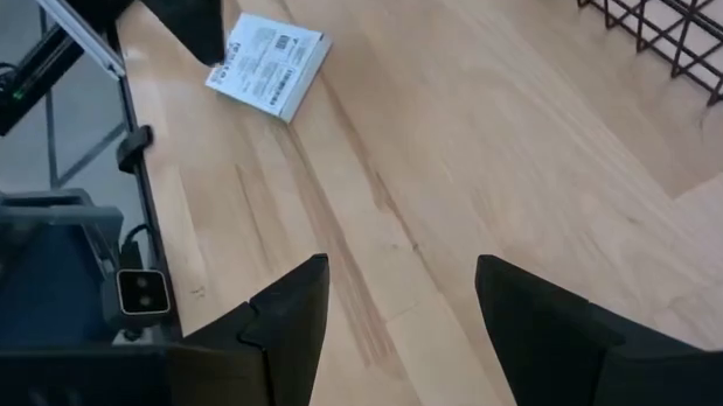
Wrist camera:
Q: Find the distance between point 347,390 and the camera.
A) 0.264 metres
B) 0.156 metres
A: A) 0.264 metres
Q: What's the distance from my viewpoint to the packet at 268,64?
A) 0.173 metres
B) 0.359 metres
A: B) 0.359 metres
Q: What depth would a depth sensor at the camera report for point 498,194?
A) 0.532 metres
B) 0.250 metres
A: B) 0.250 metres
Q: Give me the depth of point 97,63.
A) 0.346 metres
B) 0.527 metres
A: B) 0.527 metres
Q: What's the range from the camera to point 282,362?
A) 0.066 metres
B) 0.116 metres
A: A) 0.066 metres
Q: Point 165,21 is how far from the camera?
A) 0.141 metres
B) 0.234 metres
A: B) 0.234 metres
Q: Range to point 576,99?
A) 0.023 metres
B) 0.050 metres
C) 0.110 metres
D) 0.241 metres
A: D) 0.241 metres
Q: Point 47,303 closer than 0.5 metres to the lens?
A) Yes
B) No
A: B) No
